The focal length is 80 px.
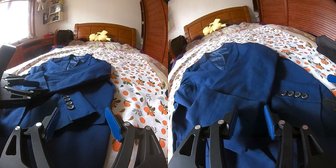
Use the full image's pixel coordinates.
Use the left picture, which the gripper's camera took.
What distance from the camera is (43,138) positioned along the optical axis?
0.054 metres

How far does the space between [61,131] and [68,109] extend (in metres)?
0.049

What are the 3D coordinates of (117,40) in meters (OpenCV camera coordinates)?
(0.746, -0.974, 1.479)

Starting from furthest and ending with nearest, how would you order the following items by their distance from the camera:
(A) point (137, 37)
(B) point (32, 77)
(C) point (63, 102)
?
1. (A) point (137, 37)
2. (B) point (32, 77)
3. (C) point (63, 102)

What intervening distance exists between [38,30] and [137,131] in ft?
8.133

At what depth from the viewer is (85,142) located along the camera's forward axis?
0.102m

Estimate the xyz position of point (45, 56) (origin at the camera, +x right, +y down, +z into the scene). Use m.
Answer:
(-0.357, -0.253, 0.639)

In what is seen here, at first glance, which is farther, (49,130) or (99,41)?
(99,41)

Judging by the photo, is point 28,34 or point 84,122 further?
point 28,34

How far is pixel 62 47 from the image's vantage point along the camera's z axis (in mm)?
1194

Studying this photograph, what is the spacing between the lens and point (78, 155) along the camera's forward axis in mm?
83

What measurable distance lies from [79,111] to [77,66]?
1.078 feet

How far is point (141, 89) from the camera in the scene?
0.259 meters

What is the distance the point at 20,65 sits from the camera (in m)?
0.617

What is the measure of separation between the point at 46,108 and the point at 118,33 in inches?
76.39

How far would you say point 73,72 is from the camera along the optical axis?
33.1 cm

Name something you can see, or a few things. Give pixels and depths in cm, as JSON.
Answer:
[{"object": "wooden headboard", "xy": [103, 28], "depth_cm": 146.9}, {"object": "orange-print bedspread", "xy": [141, 90], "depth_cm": 25.5}]

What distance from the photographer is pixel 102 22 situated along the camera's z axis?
145.2 cm
